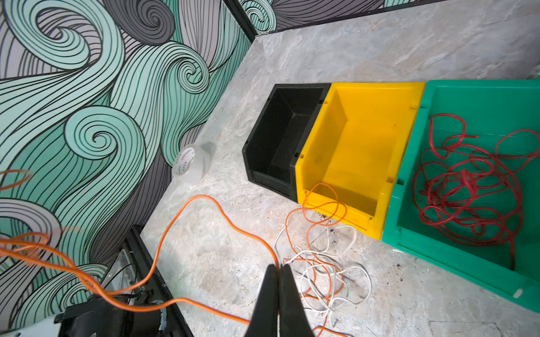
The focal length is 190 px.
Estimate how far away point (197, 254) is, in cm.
40.9
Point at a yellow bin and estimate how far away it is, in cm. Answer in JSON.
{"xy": [374, 131], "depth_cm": 31.2}
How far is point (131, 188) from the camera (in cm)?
56.2
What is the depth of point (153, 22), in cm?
50.2
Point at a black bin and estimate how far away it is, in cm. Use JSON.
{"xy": [280, 122], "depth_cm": 39.8}
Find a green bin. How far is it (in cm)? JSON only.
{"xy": [438, 260], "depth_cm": 19.2}
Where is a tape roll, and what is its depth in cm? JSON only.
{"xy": [191, 163], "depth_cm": 47.6}
